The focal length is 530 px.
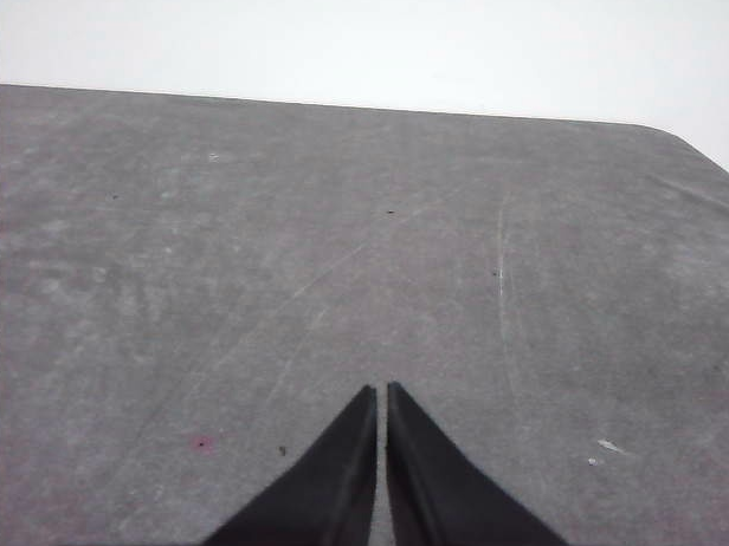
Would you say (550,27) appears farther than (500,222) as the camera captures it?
Yes

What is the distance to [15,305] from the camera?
32.2 cm

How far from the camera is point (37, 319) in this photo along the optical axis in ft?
1.023

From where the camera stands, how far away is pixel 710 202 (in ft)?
1.664

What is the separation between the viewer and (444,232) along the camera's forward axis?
16.84 inches

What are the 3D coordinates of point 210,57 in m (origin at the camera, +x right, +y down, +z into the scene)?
(-0.188, -0.264, 0.663)

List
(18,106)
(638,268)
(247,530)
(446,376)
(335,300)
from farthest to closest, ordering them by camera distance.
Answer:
(18,106)
(638,268)
(335,300)
(446,376)
(247,530)

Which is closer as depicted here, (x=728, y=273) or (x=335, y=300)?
(x=335, y=300)

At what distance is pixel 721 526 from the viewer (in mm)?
224

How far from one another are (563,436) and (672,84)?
0.601 metres

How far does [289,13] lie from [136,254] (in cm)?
40.0

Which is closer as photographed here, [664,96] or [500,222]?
[500,222]

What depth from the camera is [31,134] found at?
54.5 centimetres

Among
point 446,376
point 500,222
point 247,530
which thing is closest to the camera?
point 247,530

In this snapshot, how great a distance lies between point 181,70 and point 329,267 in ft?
1.425

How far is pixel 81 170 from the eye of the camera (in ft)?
1.580

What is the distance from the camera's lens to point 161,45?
656mm

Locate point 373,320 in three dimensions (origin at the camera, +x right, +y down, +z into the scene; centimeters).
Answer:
(0.5, 2.9, 32.8)

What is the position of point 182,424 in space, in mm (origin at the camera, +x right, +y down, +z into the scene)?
(-85, 72, 256)

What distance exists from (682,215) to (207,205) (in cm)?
41.6

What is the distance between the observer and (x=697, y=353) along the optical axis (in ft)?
1.046

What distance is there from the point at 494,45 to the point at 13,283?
0.567 m

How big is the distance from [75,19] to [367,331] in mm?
576
